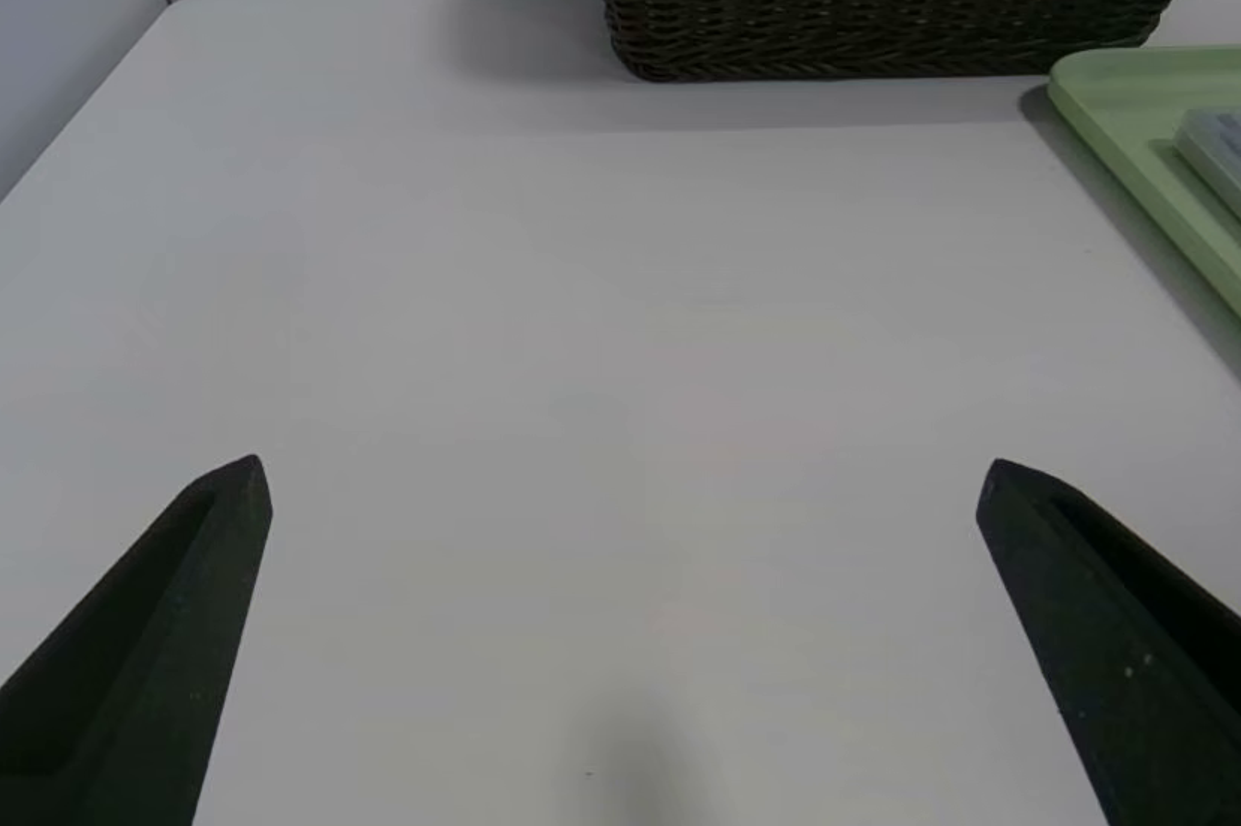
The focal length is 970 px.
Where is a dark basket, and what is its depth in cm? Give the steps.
Position in the image: (711, 23)
Endpoints: (610, 23), (1156, 23)
Size in pixels = 1156 - 610 = 546 px
Physical size ≈ 23.5 cm
Distance from the camera = focal length · physical size / size in pixels = 970 · 23.5 / 546 = 41.7 cm
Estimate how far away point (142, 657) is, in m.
0.086
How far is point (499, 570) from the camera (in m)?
0.237
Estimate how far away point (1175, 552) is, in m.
0.232
